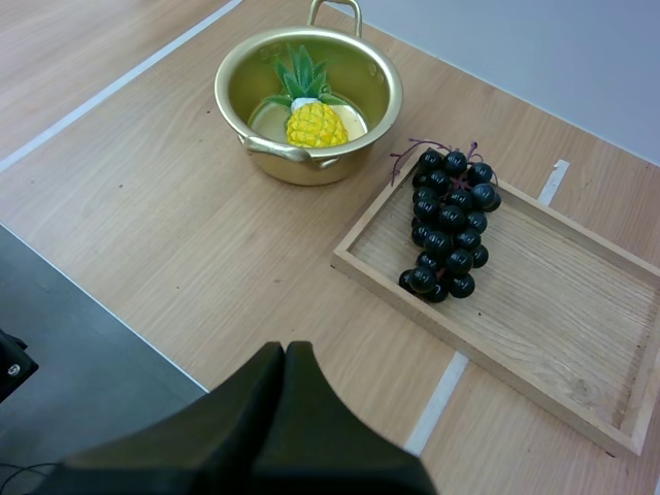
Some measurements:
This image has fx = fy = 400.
How far is the table at pixel (155, 206) from me, looking through this camera? I need it in cm. Digits only.
=> 36.8
How far is the pineapple at pixel (316, 124) from me, looking through this camera? I need it in cm. Digits only.
=> 35.6
How far is the tray at pixel (557, 309) from me, looking through this camera? I need it in cm. Digits only.
=> 33.6
How far is the pot at pixel (309, 163) from me, looking through this camera? I need it in cm. Digits only.
=> 31.8
How far is the grapes at pixel (449, 232) from me, looking through this camera? I need it in cm. Digits only.
=> 31.3
